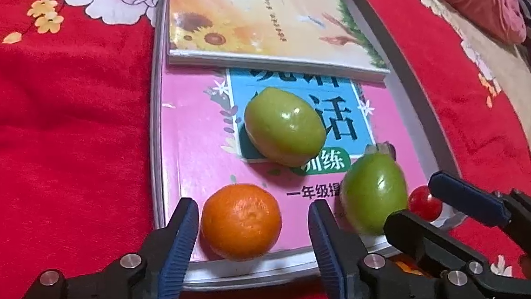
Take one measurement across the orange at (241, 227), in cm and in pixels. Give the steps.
Actual size ≈ 3.7 cm
Opposite edges: (241, 183), (241, 261)
Size in the image = 261 − 183 = 78 px
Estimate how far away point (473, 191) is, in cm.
13.4
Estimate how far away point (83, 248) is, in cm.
12.0
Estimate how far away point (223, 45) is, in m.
0.204
